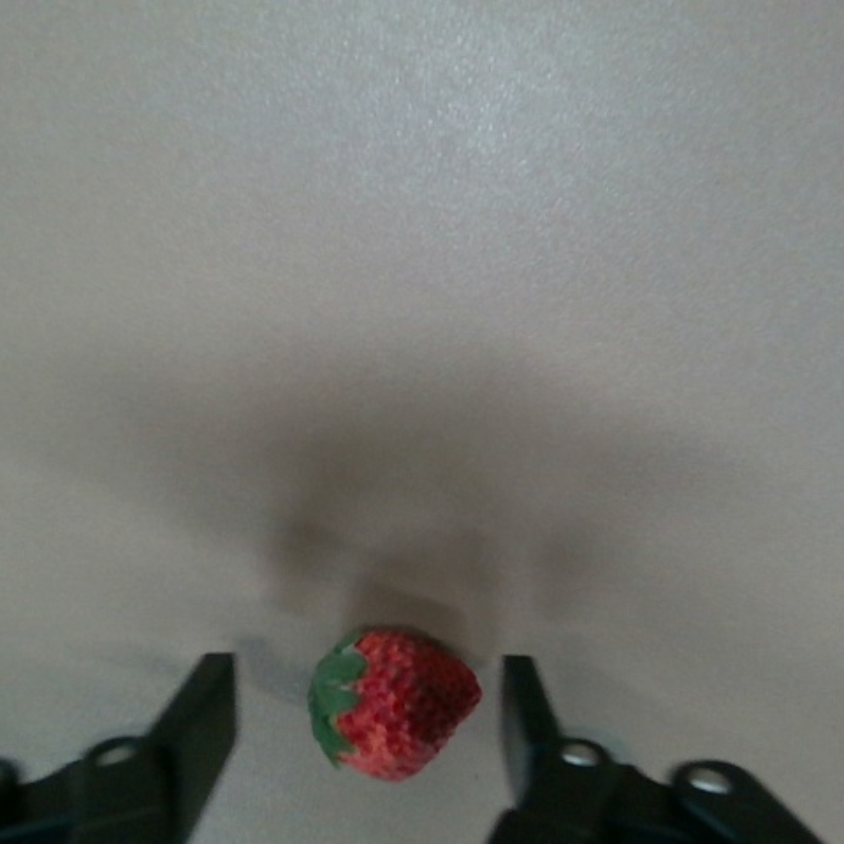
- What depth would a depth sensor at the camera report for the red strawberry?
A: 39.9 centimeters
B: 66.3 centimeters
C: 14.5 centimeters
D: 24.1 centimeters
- C: 14.5 centimeters
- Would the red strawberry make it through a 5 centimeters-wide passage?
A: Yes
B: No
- A: Yes
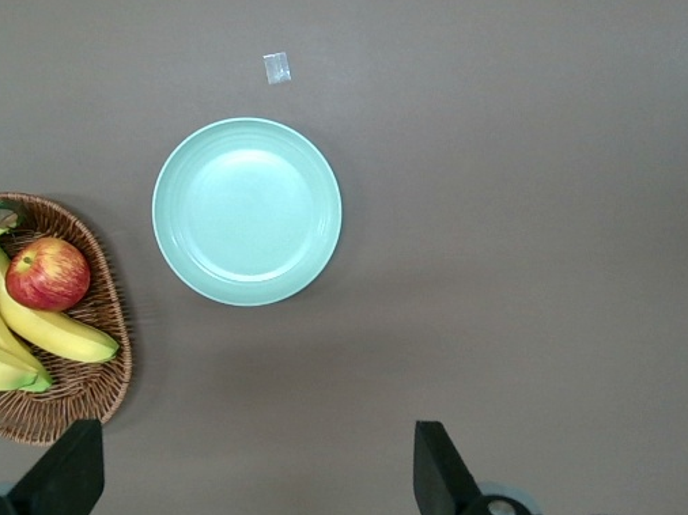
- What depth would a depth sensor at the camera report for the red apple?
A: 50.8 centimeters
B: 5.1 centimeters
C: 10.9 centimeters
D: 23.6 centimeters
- A: 50.8 centimeters
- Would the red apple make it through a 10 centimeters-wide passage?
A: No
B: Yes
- B: Yes
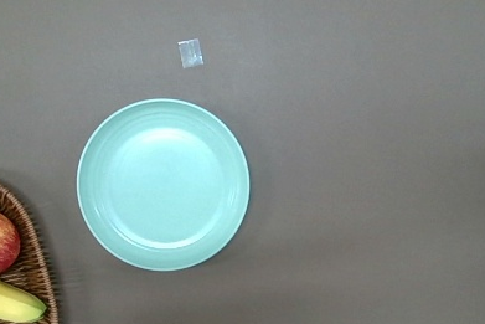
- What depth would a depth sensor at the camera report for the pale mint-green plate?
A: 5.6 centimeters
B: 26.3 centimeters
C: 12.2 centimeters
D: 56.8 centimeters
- D: 56.8 centimeters
